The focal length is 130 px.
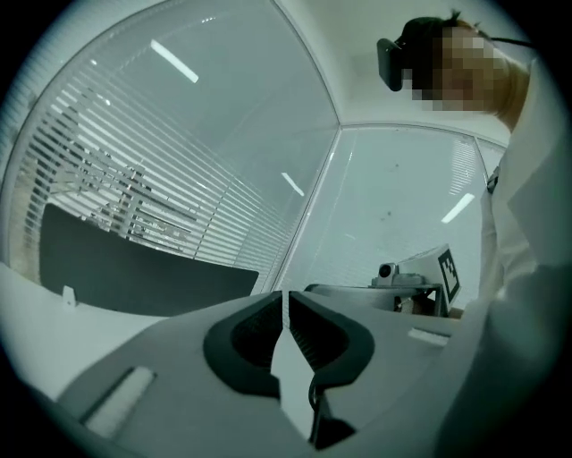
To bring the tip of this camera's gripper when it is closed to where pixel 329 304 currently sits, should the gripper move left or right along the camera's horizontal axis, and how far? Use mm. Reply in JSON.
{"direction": "right", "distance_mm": 21}

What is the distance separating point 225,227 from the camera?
500 millimetres

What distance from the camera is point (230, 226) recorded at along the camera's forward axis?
515mm

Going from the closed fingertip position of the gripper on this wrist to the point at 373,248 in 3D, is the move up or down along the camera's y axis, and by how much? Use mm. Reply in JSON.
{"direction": "down", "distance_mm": 57}

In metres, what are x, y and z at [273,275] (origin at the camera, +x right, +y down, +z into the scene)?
(-0.080, 0.308, 0.822)

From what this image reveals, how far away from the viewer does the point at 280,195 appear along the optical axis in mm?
689

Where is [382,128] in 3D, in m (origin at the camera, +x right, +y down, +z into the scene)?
(0.787, -0.810, 0.815)

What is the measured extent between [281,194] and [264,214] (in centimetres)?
14.2

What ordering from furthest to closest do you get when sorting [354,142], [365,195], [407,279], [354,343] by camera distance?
[354,142]
[365,195]
[407,279]
[354,343]

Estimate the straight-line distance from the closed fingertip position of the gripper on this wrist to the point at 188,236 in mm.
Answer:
441

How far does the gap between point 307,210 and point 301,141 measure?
43.6 cm

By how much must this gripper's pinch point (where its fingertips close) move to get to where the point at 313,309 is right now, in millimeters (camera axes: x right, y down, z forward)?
(9, -1, -33)

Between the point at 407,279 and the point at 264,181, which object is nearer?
the point at 407,279

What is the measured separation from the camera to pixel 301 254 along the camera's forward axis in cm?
84.0

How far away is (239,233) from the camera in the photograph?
0.555 metres

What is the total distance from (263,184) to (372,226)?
61.6 centimetres

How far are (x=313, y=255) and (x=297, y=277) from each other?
171 mm

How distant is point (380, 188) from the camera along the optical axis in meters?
0.712

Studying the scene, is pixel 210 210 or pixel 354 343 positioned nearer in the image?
pixel 354 343

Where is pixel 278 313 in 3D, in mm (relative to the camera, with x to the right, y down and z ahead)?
(-7, 69, 97)

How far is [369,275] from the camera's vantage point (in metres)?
0.603

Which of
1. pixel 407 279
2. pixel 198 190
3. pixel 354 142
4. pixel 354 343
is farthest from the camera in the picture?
pixel 354 142

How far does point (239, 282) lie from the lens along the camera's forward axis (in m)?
0.554

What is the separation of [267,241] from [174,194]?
47.4 cm

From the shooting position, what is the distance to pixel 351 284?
2.084 ft

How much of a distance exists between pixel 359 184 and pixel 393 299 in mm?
868

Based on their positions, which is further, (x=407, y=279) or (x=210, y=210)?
(x=210, y=210)
